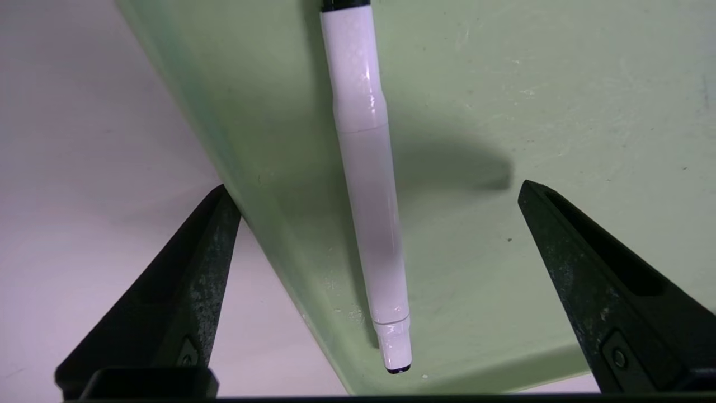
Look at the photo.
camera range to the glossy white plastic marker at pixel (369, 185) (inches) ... 4
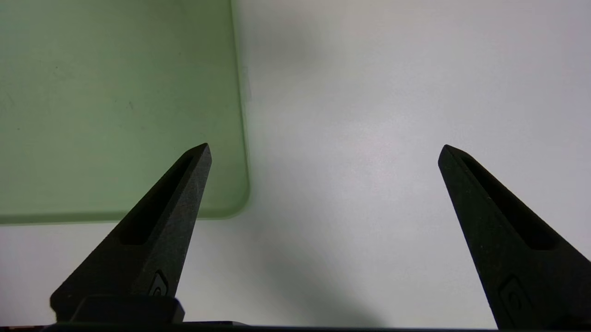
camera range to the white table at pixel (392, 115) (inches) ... 11
